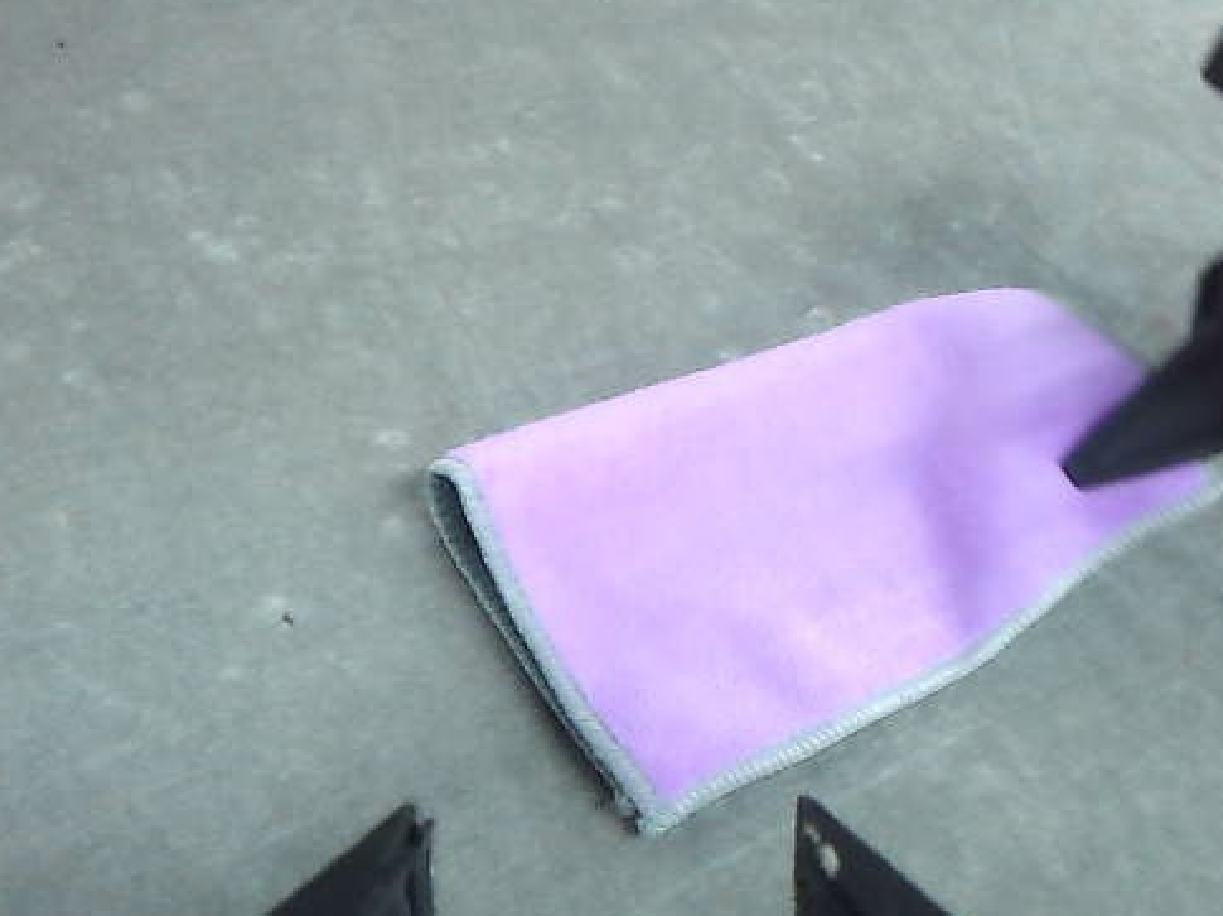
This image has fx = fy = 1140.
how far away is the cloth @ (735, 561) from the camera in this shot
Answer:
34.9 cm
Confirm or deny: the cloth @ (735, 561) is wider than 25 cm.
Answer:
no
